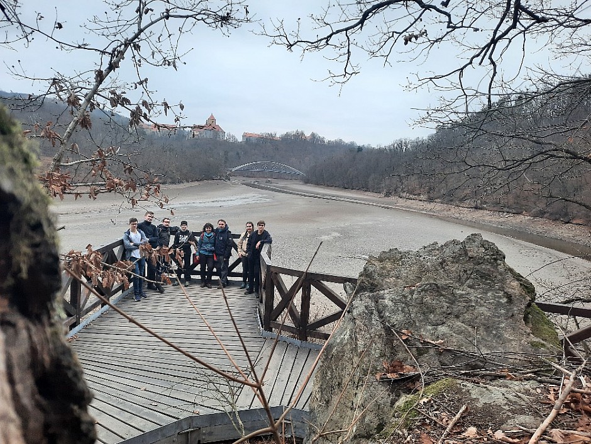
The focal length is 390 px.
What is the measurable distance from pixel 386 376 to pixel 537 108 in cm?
332

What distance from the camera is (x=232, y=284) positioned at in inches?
342

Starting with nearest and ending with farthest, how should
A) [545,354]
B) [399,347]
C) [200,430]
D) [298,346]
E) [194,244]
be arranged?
1. [545,354]
2. [399,347]
3. [200,430]
4. [298,346]
5. [194,244]

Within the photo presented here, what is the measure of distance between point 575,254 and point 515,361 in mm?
21280

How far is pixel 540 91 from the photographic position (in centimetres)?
394

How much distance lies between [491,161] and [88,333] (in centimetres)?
643

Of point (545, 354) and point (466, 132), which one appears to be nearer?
point (545, 354)

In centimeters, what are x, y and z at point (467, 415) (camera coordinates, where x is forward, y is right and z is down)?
(206, 92, 103)

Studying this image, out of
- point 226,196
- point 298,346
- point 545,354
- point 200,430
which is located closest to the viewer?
point 545,354

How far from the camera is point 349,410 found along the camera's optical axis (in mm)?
2883

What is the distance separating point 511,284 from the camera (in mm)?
3725

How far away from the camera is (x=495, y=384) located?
2334 mm

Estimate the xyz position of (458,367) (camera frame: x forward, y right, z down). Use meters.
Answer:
(2.78, 1.17, 1.04)

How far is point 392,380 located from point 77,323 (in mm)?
5419

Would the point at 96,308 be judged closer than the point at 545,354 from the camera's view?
No

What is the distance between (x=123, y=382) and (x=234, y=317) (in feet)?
7.89

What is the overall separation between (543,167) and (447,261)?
237cm

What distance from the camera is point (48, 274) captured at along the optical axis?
746 millimetres

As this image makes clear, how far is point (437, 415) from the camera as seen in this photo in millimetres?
2117

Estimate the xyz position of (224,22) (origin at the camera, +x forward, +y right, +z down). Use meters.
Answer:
(2.97, -0.55, -1.53)

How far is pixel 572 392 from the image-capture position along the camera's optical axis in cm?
194

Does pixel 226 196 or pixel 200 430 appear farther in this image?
pixel 226 196

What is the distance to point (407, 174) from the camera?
4852mm
